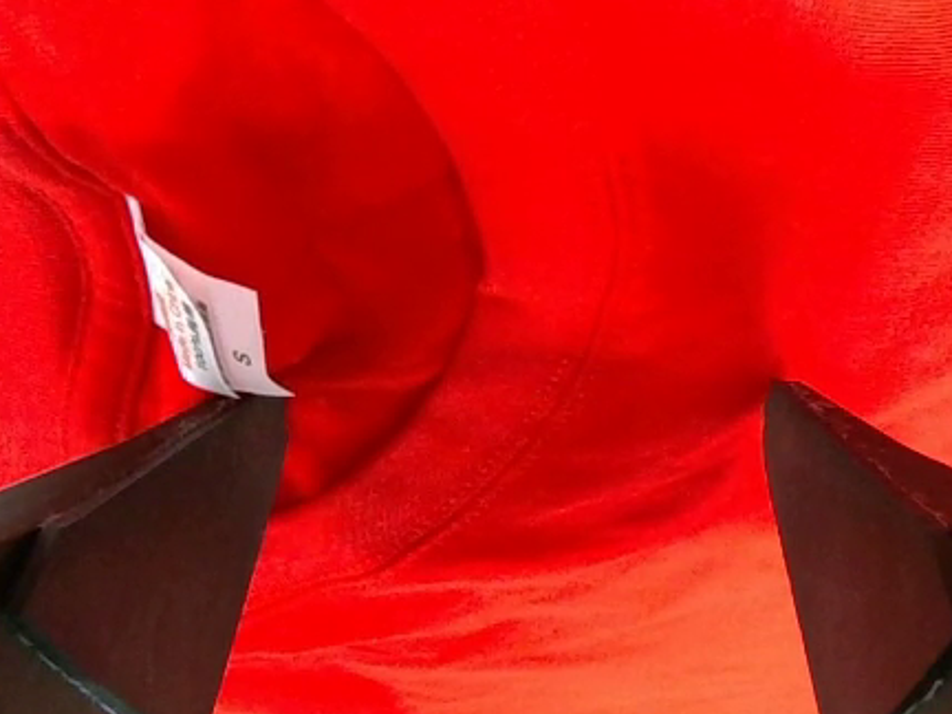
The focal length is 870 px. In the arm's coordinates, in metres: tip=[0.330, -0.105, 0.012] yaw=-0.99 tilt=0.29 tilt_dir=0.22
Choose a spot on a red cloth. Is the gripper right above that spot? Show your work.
Red cloth: pixel (593, 100)
Where the gripper would land: (518, 394)
Error right in the picture ~ 0.011 m
Error up in the picture ~ 0.054 m
Picture right, in the arm's axes = (cos(yaw), sin(yaw)) = (cos(-0.99), sin(-0.99)) = (0.549, -0.836)
Picture up, in the arm's axes = (-sin(yaw), cos(yaw)) = (0.836, 0.549)
Move = error right * picture right + error up * picture up = 0.011 * (0.549, -0.836) + 0.054 * (0.836, 0.549) = (0.051, 0.020) m
Goal = tip + move = (0.330, -0.105) + (0.051, 0.020) = (0.381, -0.085) m
Length of the move = sqrt(0.051**2 + 0.020**2) = 0.055 m
Lined up (within 0.02 m)? 0.055 >= 0.02, so no
